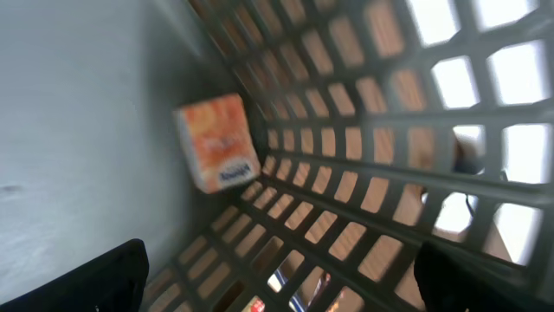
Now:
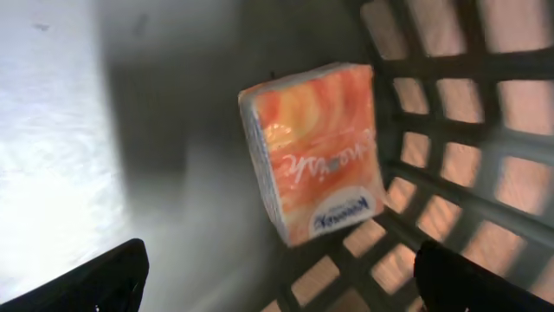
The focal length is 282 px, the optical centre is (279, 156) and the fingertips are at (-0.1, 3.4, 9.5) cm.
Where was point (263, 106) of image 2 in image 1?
[186, 113]
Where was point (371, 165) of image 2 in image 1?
[247, 145]
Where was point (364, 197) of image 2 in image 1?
[247, 163]
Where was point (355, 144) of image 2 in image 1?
[236, 133]
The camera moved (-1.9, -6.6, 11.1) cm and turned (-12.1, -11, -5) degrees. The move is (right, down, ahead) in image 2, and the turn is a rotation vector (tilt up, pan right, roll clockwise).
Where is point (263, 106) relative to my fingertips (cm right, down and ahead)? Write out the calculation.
In image 1: (186, 113)
Lens distortion: small
Corrected for the turn = (186, 113) rotated by (12.1, 11, 5) degrees = (246, 46)
Disparity in y = 46 − 106 = -60 px
Pixels from centre = 46 − 156 = -110 px
Depth = (focal length × move down − pixels from centre × move ahead) ÷ disparity = (282 × (-6.6) − (-110) × 11.1) ÷ (-60) = (-1861.2 − (-1221)) ÷ (-60) = -640.2 ÷ (-60) = 10.7 cm
Right of the camera = (x − centre x) × depth ÷ focal length = (263 − 279) × 10.7 ÷ 282 = -0.6 cm
Down from the camera = (y − centre y) × depth ÷ focal length = (106 − 156) × 10.7 ÷ 282 = -1.9 cm
Offset = (right, down, depth) − fingertips = (-0.6, -1.9, 10.7) − (-0.1, 3.4, 9.5) = (-0.5, -5.3, 1.2) cm
Is that point where the fingertips would close? no
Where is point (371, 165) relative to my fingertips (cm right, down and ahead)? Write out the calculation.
In image 1: (247, 145)
Lens distortion: small
Corrected for the turn = (247, 145) rotated by (12.1, 11, 5) degrees = (305, 83)
Disparity in y = 83 − 165 = -82 px
Pixels from centre = 83 − 156 = -73 px
Depth = (focal length × move down − pixels from centre × move ahead) ÷ disparity = (282 × (-6.6) − (-73) × 11.1) ÷ (-82) = (-1861.2 − (-810.3)) ÷ (-82) = -1050.9 ÷ (-82) = 12.8 cm
Right of the camera = (x − centre x) × depth ÷ focal length = (371 − 279) × 12.8 ÷ 282 = 4.2 cm
Down from the camera = (y − centre y) × depth ÷ focal length = (165 − 156) × 12.8 ÷ 282 = 0.4 cm
Offset = (right, down, depth) − fingertips = (4.2, 0.4, 12.8) − (-0.1, 3.4, 9.5) = (4.3, -3.0, 3.3) cm
Is that point where the fingertips would close? no
